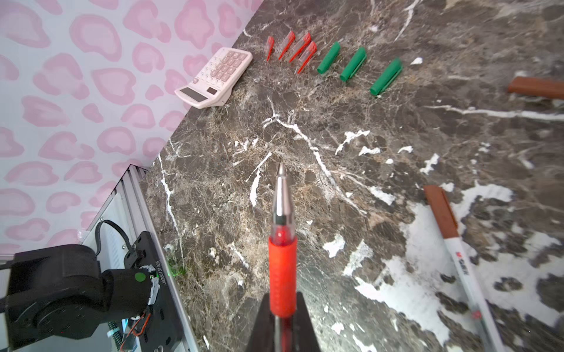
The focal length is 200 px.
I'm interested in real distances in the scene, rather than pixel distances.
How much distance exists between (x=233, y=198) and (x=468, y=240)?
0.260m

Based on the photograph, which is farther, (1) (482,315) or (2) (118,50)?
(2) (118,50)

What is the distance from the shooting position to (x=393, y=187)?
0.642ft

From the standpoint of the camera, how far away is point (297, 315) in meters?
0.074

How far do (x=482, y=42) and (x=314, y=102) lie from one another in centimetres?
17.5

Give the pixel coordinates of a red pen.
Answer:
(282, 267)

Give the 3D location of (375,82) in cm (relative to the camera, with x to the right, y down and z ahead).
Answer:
(11.1, -10.2, 23.0)

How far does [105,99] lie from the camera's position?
1.372ft

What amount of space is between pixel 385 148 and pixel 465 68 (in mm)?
103

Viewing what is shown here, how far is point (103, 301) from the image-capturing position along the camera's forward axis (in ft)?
0.789

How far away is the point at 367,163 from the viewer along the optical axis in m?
0.215

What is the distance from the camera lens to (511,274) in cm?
14.1

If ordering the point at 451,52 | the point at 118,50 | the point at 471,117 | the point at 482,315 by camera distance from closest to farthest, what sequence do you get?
1. the point at 482,315
2. the point at 471,117
3. the point at 451,52
4. the point at 118,50

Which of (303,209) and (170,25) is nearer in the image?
(303,209)

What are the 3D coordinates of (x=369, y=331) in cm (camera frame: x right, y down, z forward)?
(7.8, 12.5, 17.1)

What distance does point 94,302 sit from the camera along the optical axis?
229 mm

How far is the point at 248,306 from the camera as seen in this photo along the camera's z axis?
0.763 feet

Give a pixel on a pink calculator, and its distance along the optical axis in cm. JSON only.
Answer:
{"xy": [215, 78], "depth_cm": 38.6}

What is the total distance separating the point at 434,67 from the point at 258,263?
0.285 metres
